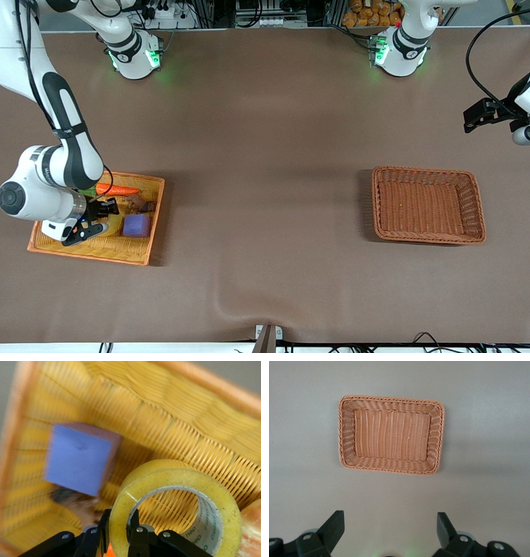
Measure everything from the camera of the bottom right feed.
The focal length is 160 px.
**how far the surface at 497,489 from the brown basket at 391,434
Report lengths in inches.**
18.1 in.

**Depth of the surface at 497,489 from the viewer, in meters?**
0.607 m.

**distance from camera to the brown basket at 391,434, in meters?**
0.579 m.

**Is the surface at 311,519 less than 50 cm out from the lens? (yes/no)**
No.

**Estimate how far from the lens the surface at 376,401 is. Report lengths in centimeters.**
51.1 cm.

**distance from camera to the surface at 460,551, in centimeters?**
9.2 cm.

